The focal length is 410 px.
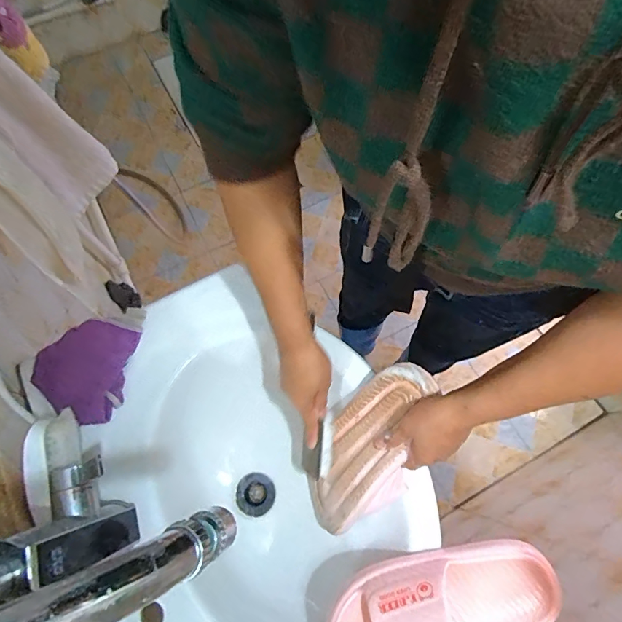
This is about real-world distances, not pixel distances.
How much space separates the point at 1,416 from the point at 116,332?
0.517ft

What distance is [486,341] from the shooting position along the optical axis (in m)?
0.77

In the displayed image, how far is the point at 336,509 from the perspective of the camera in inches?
20.84

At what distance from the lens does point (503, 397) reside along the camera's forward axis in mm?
398

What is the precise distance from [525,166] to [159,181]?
5.597 feet

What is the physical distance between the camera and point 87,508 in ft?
1.33

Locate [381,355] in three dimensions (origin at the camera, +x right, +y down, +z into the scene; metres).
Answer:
(0.237, 0.151, 1.369)

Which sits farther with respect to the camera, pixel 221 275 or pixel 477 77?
pixel 221 275

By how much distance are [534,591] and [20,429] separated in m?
0.60

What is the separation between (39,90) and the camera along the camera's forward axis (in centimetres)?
40.9

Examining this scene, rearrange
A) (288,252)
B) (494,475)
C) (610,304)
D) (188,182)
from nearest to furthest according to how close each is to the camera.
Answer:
(610,304), (288,252), (494,475), (188,182)

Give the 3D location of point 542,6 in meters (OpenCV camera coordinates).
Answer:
(0.075, -0.098, 0.131)

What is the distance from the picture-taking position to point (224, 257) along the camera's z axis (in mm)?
1549

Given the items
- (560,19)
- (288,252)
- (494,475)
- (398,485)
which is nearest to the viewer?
(560,19)

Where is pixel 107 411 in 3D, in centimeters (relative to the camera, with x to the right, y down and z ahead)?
(-26.1, 12.9, 52.0)

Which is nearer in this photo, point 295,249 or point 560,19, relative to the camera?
point 560,19

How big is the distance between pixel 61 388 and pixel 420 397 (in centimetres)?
44.1

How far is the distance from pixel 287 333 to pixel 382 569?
0.29 meters

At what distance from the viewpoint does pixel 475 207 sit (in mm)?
256

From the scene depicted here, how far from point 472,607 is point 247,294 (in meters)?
0.47

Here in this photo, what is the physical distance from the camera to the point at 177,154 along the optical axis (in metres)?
1.75

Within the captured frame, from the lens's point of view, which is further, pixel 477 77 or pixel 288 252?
pixel 288 252

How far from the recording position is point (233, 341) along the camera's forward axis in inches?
23.10
